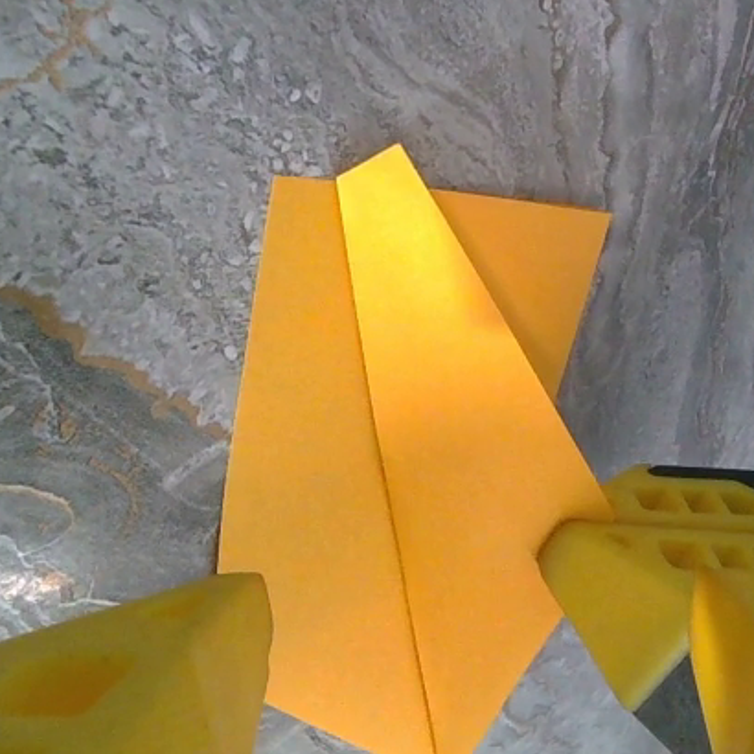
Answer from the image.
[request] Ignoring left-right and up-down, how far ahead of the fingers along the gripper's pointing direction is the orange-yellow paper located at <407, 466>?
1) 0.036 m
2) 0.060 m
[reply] 2) 0.060 m
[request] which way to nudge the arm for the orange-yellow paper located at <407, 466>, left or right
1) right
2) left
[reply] 2) left
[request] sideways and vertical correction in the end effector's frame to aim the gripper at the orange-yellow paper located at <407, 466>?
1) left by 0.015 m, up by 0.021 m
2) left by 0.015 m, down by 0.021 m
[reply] 2) left by 0.015 m, down by 0.021 m
